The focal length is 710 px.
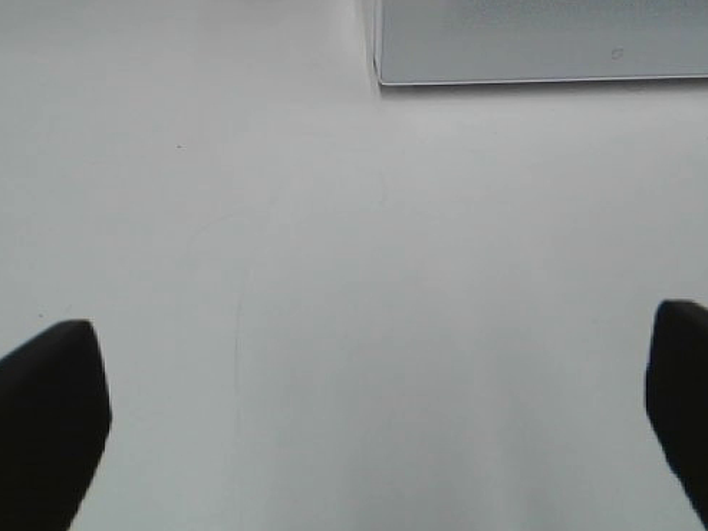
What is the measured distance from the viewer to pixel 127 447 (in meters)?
0.383

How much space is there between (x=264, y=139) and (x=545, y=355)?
251 millimetres

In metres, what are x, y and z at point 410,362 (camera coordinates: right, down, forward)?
(0.032, 0.055, 0.411)

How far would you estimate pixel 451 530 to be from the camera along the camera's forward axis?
358 millimetres

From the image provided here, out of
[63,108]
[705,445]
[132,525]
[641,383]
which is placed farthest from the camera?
[63,108]

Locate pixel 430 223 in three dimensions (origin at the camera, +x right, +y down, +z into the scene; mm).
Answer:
(51, -28, 472)

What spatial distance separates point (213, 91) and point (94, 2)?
0.165 metres

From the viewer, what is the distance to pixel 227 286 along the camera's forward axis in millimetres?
442

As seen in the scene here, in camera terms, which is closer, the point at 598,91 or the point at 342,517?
the point at 342,517

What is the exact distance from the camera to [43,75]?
0.561 metres

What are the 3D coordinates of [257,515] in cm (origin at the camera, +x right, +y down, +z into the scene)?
(-4.7, 12.3, 36.2)

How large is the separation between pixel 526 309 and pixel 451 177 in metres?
0.115

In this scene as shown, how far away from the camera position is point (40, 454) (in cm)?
10.2

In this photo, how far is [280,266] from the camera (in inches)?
17.76

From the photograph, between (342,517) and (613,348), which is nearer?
(342,517)

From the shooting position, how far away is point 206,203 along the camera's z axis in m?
0.482

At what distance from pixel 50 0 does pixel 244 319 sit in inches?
15.02

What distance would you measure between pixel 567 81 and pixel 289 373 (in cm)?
31.4

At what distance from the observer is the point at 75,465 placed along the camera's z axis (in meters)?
0.113

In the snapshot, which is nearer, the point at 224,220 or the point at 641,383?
the point at 641,383

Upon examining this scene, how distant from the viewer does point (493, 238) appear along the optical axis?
46.3cm

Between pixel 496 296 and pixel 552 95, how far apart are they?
0.653 ft

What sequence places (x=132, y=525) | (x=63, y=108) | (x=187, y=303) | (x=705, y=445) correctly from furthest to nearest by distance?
(x=63, y=108) > (x=187, y=303) > (x=132, y=525) > (x=705, y=445)
